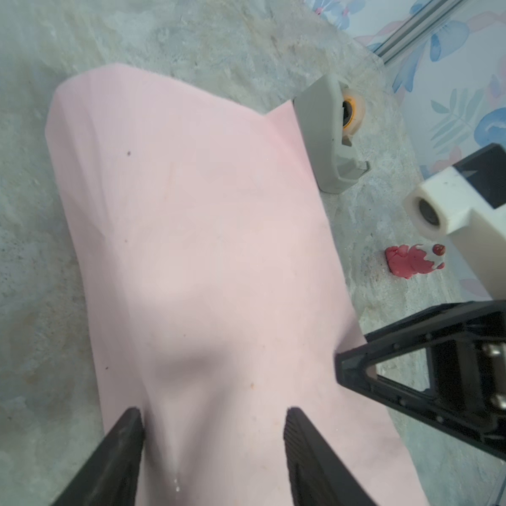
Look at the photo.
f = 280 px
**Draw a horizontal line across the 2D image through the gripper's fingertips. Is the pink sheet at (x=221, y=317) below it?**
no

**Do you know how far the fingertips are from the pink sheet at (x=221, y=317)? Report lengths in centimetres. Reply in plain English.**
roughly 3.6cm

